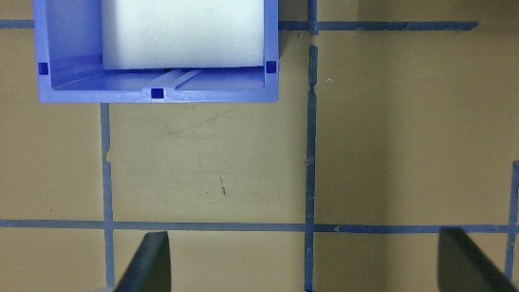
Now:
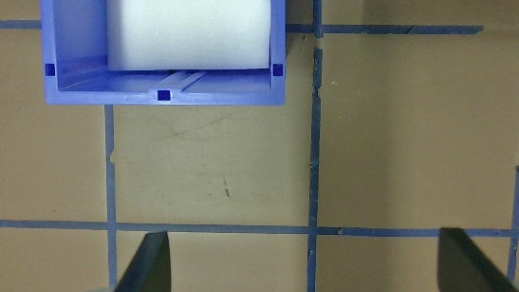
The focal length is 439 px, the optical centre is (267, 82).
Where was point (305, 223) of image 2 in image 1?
[302, 221]
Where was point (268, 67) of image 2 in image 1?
[262, 64]
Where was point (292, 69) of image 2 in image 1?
[287, 67]
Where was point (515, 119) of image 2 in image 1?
[512, 115]
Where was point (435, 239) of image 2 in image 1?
[433, 236]
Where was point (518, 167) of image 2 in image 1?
[515, 163]
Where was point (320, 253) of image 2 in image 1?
[317, 250]
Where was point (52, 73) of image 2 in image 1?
[45, 72]
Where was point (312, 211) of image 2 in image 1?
[309, 209]
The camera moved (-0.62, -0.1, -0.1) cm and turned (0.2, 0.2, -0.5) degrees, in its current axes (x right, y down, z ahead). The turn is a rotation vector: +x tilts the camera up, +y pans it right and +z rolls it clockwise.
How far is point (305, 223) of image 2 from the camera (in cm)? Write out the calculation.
In image 1: (302, 221)
Lens distortion: small
With the camera's turn undone = (302, 221) rotated by (-0.2, -0.2, 0.5) degrees = (299, 223)
Disparity in x = 299 − 305 = -6 px, too small to triangulate
Depth ≈ 48.5 cm
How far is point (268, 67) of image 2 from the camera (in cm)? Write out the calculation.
In image 1: (262, 64)
Lens distortion: small
With the camera's turn undone = (262, 64) rotated by (-0.2, -0.2, 0.5) degrees = (261, 65)
Disparity in x = 261 − 268 = -7 px, too small to triangulate
Depth ≈ 44.2 cm
